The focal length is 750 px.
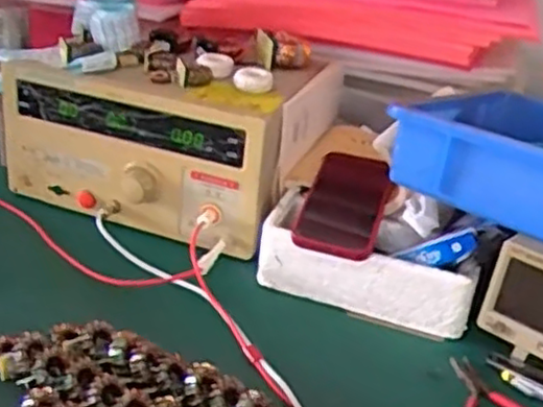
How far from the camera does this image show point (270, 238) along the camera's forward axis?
73.2cm

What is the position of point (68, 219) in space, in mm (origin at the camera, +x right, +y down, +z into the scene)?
(-226, 18, 824)

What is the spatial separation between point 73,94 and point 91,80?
2.8 centimetres

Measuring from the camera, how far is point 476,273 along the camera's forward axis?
683mm

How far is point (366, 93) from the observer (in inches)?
36.63

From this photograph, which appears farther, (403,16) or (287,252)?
(403,16)

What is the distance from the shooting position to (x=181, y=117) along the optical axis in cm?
72.7

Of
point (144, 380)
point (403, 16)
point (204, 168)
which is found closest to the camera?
point (144, 380)

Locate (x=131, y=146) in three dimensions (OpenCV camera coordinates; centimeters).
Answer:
(-14.5, -5.9, 76.6)

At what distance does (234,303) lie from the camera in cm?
77.8

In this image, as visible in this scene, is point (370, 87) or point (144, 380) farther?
point (370, 87)

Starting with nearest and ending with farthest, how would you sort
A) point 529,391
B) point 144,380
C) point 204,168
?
point 144,380 → point 529,391 → point 204,168

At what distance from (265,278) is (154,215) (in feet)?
0.46

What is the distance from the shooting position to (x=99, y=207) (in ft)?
2.63

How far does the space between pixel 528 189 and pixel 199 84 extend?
1.116 ft

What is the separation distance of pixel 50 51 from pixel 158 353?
37.5 cm

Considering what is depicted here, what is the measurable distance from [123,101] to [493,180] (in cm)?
35.6

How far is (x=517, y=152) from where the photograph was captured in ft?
2.00

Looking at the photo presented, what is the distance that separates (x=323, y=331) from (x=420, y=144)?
206 mm

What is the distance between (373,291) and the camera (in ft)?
2.37

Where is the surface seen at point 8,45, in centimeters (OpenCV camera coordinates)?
(-29.7, -17.9, 83.0)

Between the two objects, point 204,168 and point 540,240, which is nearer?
point 540,240

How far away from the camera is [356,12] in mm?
874
